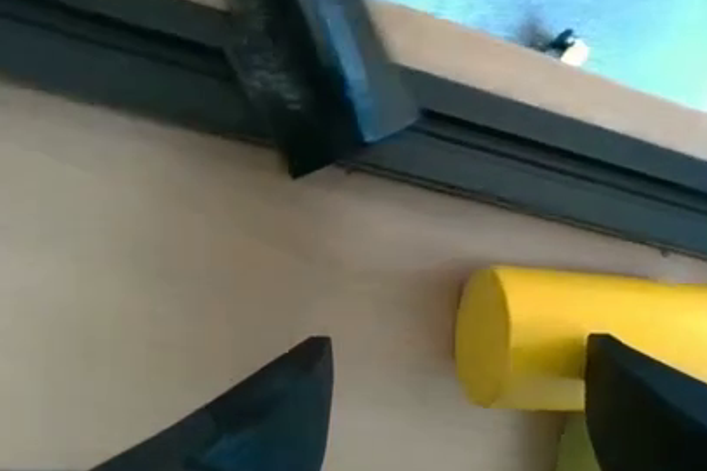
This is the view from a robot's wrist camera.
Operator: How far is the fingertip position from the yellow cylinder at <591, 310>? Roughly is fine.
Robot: roughly 1 inch
